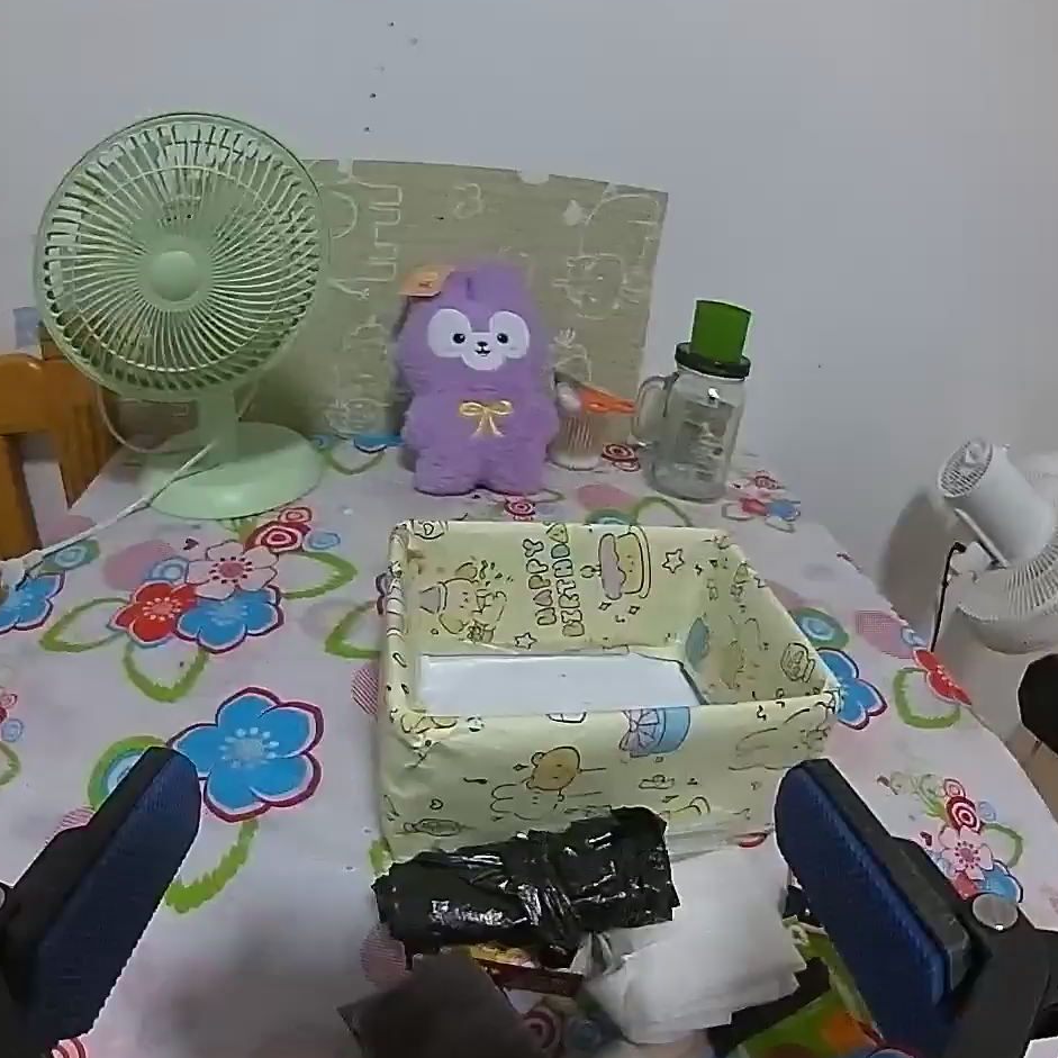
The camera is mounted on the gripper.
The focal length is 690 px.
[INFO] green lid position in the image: (x=721, y=332)
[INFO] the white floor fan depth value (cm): 66
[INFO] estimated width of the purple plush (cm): 14
